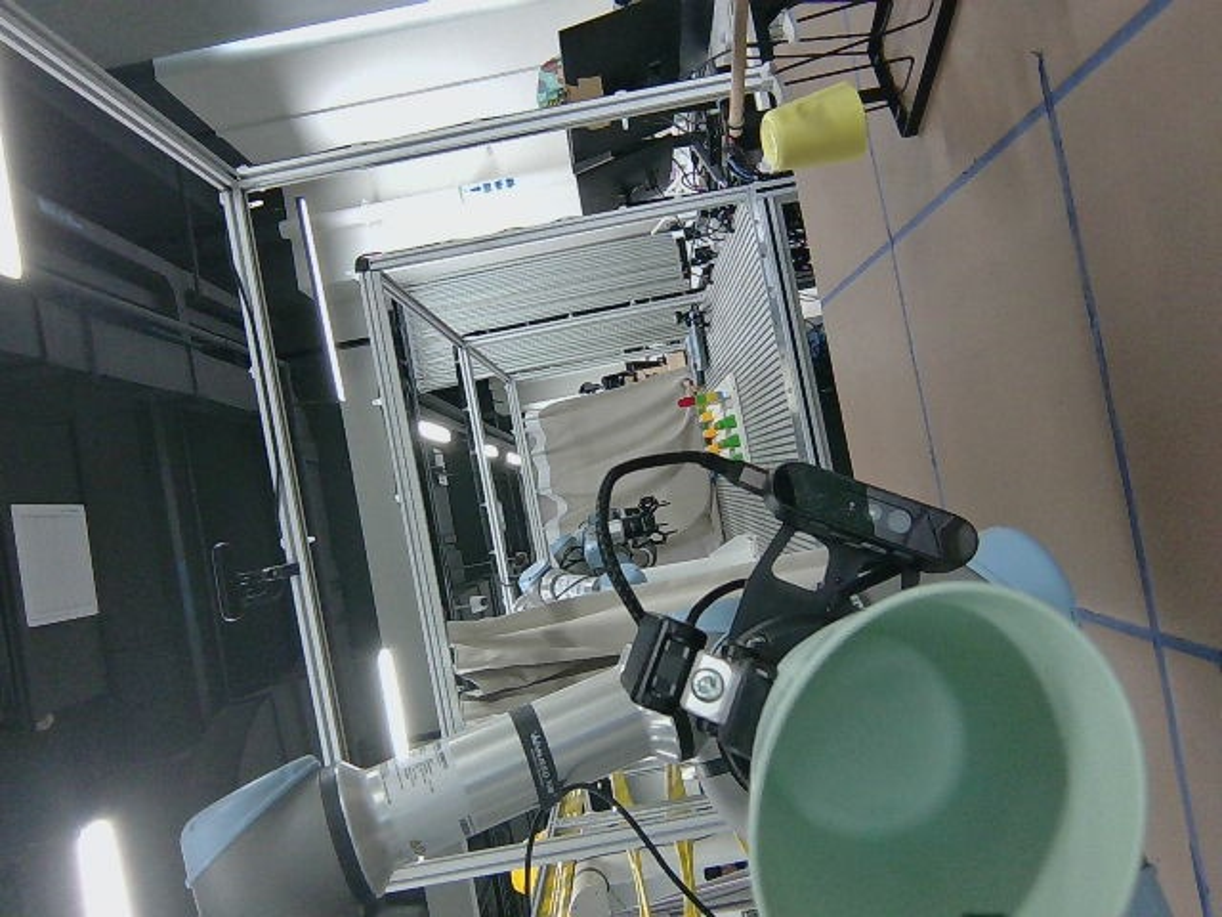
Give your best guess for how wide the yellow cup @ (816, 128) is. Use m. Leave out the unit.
0.061
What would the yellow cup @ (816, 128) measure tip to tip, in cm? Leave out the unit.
9.7
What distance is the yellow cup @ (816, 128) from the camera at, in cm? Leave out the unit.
83.5
